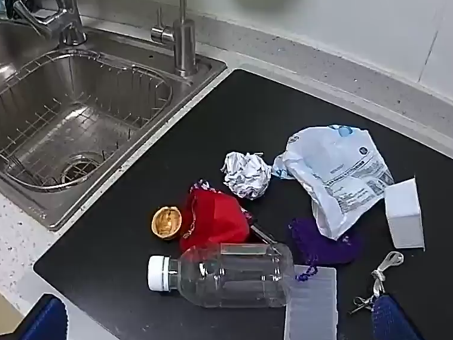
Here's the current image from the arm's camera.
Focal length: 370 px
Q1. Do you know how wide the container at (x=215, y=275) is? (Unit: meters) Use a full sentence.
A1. A gripper closing on the container at (x=215, y=275) needs an opening of about 0.055 m.

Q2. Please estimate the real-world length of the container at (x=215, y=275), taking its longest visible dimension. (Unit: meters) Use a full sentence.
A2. The span of the container at (x=215, y=275) along its longest direction is 0.128 m.

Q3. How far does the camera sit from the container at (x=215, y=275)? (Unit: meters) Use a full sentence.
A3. The estimated depth of the container at (x=215, y=275) from the camera is 0.306 m.

